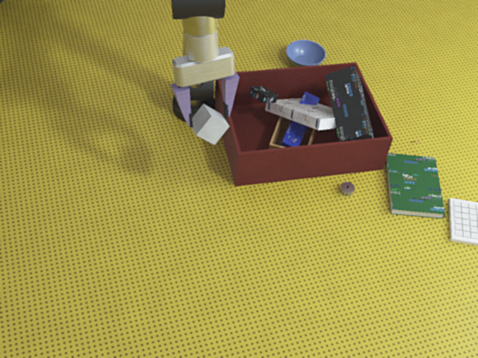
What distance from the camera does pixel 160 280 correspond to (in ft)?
5.002

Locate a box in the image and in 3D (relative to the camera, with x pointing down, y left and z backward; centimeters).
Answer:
(263, 95), at (-22.0, -6.4, -177.0)

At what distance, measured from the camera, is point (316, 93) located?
1.942 meters

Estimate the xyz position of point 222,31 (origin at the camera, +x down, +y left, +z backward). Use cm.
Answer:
(-46.6, 5.3, -213.3)

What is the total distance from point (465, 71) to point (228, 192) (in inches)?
35.39

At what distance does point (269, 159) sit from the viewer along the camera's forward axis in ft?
5.466

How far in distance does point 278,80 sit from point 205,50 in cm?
57.0

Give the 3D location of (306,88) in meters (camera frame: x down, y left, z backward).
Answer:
(-0.258, -0.192, -1.918)

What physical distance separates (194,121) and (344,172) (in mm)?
489

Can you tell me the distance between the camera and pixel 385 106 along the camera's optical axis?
6.425ft

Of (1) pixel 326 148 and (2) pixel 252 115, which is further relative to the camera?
(2) pixel 252 115

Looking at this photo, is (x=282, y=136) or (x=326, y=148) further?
(x=282, y=136)

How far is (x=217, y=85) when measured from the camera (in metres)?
1.811

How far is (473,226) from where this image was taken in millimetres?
1670

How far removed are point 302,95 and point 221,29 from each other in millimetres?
391

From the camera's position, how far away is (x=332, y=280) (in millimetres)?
1558

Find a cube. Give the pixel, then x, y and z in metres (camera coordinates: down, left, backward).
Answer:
(209, 124), at (-0.117, 0.063, -1.444)

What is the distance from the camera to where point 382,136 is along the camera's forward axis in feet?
5.745

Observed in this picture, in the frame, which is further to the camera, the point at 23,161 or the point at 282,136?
the point at 282,136
